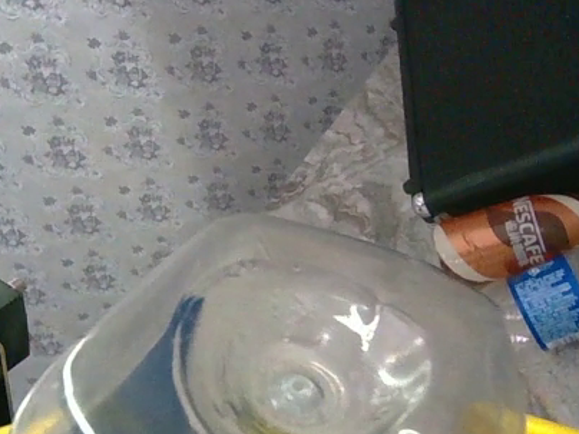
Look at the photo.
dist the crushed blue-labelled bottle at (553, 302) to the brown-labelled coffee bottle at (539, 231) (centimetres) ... 5.8
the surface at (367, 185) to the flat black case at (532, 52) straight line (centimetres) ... 21.0
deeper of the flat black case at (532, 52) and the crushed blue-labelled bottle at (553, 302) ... flat black case
